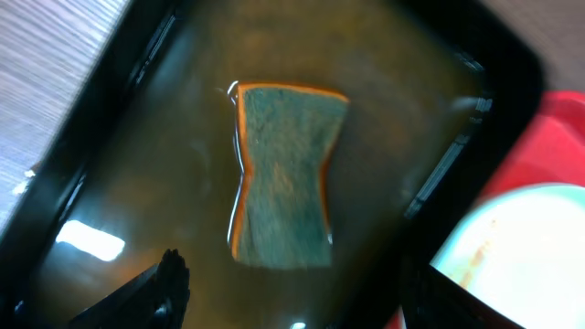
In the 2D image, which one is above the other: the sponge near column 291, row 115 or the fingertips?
In the 2D image, the sponge near column 291, row 115 is above the fingertips.
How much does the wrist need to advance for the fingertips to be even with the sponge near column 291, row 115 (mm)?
Roughly 67 millimetres ahead of the tips.
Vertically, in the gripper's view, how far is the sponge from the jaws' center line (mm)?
Around 31 millimetres up, I think.
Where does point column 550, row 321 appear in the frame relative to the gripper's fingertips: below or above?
Point column 550, row 321 appears below the gripper's fingertips in the frame.
